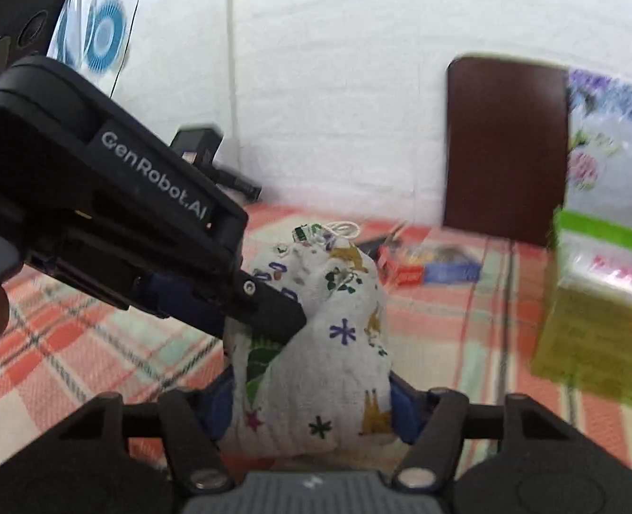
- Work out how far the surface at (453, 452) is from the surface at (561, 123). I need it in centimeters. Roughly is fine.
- 46 cm
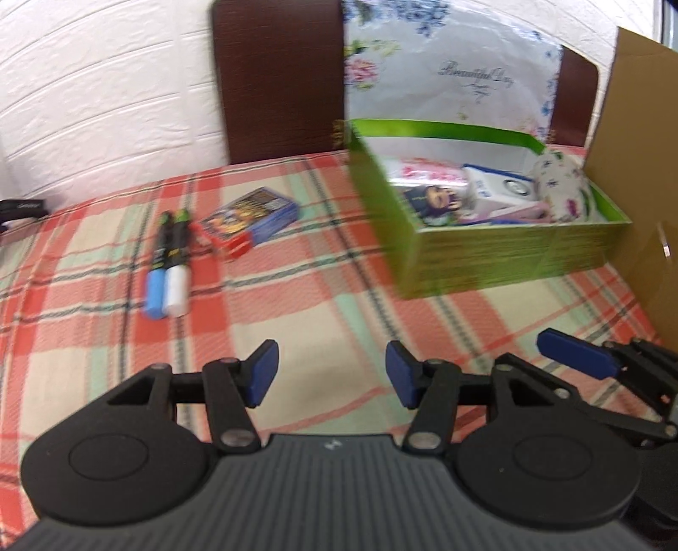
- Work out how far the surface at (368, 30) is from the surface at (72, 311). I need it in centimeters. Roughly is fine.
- 46 cm
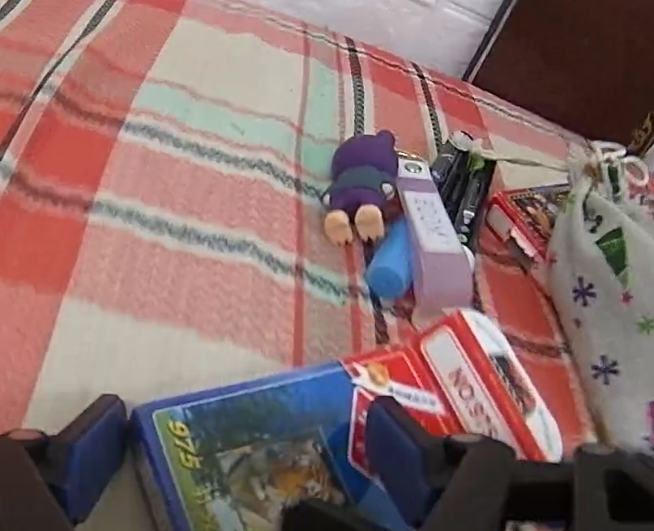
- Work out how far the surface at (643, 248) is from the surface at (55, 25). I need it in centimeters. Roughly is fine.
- 29 cm
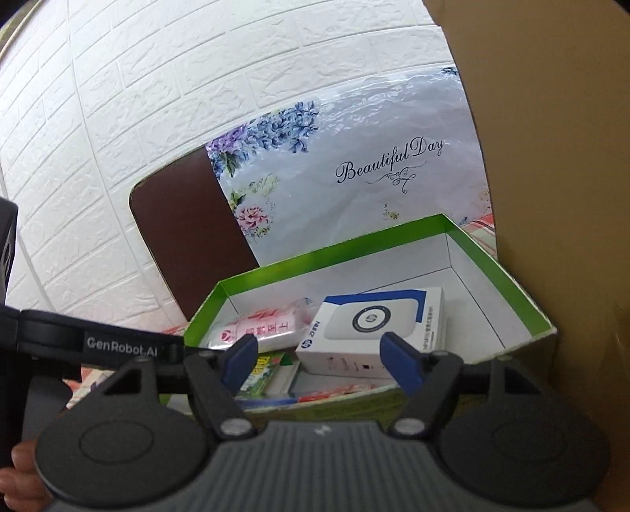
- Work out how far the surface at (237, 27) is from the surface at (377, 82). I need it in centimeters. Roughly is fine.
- 23 cm
